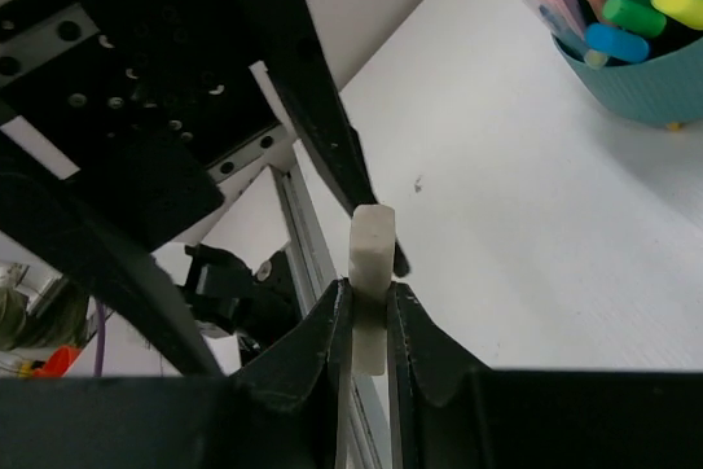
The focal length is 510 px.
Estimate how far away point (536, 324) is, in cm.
39.7
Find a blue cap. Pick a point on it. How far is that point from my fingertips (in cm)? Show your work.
Where the fingertips would meet: at (369, 291), depth ≈ 14.9 cm
Blue cap: at (628, 47), depth ≈ 31.3 cm
Forward = object depth − fingertip depth = 31.3 − 14.9 = 16.4 cm
Right of the fingertips ≈ 16.0 cm
Down from the fingertips ≈ -12.7 cm
Distance = √(forward² + right² + down²) = √(16.4² + 16.0² + (-12.7)²) = 26.2 cm
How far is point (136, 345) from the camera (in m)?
0.824
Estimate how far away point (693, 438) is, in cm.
3.1
